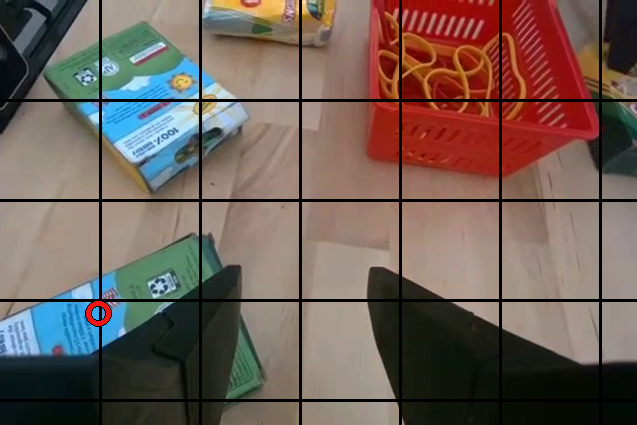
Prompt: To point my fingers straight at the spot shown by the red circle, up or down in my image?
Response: Down.

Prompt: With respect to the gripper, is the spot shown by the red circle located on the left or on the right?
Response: Left.

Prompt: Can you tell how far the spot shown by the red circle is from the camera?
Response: 16.0 centimeters.

